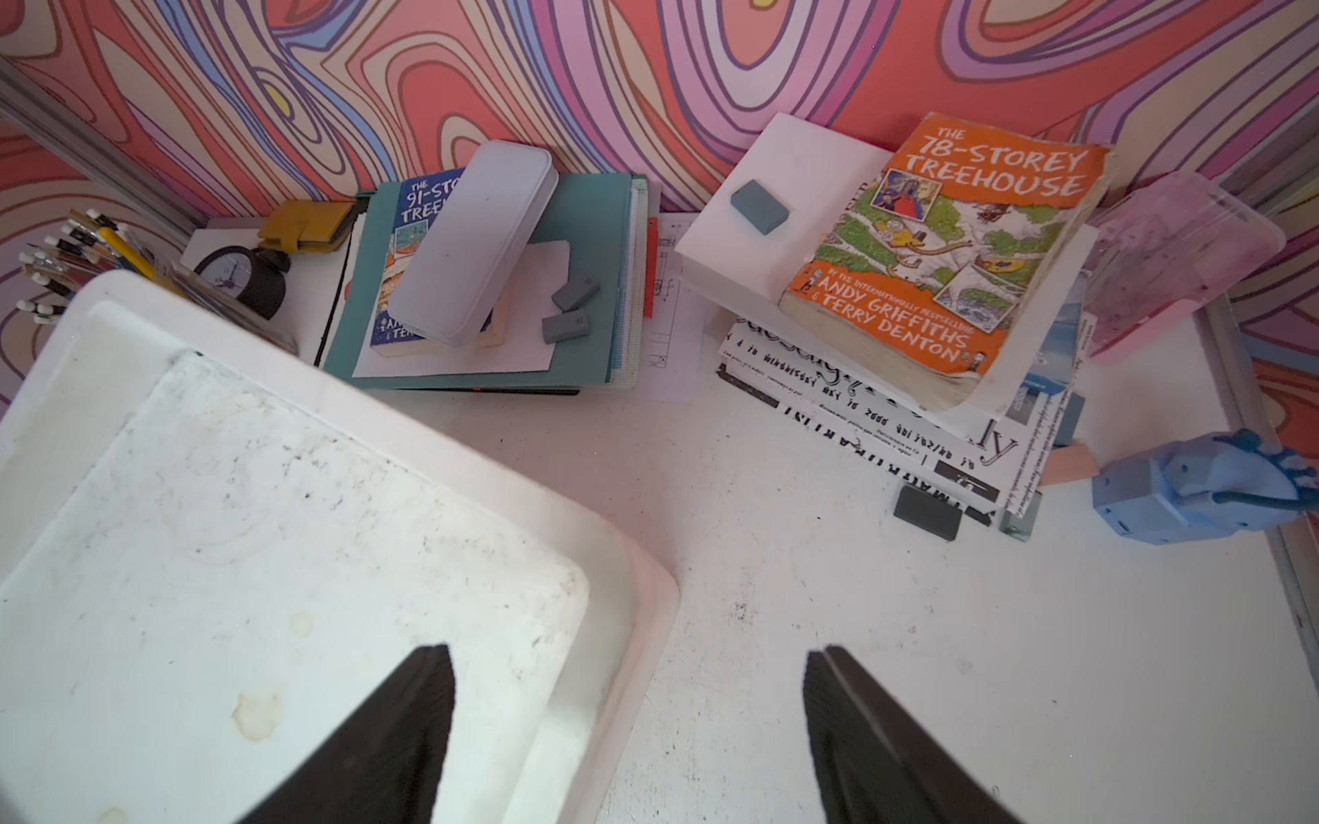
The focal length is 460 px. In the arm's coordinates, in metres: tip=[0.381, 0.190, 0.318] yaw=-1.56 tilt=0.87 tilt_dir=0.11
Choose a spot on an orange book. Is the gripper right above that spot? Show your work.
Orange book: pixel (914, 290)
Spot straight below the gripper: (683, 634)
Offset right in the image ≈ 0.164 m
Offset up in the image ≈ 0.202 m
Image right, in the arm's axes = (cos(yaw), sin(yaw)) = (cos(-1.56), sin(-1.56)) = (0.011, -1.000)
Image up, in the arm's axes = (-sin(yaw), cos(yaw)) = (1.000, 0.011)
Move = offset right × image right + offset up × image up = 0.164 × (0.011, -1.000) + 0.202 × (1.000, 0.011) = (0.204, -0.162) m
New position = tip + move = (0.381, 0.190) + (0.204, -0.162) = (0.585, 0.028) m
Distance to move = √(0.204² + (-0.162)²) = 0.260 m
Lined up (within 0.02 m)? 0.260 ≥ 0.02, so no
